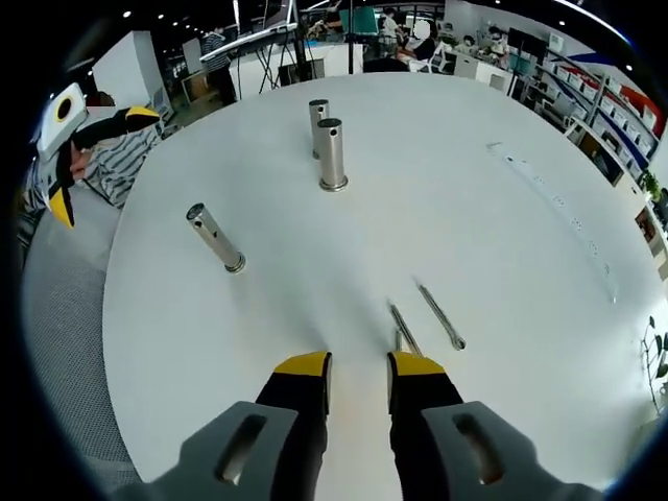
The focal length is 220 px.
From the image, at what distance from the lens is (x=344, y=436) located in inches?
3.92

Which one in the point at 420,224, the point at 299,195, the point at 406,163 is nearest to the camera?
the point at 420,224

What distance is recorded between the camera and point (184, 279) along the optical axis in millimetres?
154

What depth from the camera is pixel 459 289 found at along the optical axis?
0.147m

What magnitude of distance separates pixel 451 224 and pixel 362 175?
0.098 m

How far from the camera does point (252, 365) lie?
122 mm

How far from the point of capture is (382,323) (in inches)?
5.41

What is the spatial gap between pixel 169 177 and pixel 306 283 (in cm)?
29.3

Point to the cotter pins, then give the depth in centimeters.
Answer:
(404, 328), 13.3 centimeters

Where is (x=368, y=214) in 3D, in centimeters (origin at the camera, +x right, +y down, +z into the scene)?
(1.8, -3.5, 18.3)

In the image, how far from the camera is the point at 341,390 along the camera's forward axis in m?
0.115

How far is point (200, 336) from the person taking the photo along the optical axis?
5.12 inches

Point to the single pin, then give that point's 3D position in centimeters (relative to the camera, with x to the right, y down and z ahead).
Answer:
[215, 237], at (-8.6, -1.2, 12.5)

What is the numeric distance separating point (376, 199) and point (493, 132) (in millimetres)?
313

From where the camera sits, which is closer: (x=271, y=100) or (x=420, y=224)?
(x=420, y=224)

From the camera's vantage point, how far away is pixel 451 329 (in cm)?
13.2

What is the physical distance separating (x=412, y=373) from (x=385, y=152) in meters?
0.227

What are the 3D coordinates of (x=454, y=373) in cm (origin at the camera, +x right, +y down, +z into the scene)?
(7.0, 7.7, 11.7)

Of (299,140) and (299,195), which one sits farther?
(299,140)
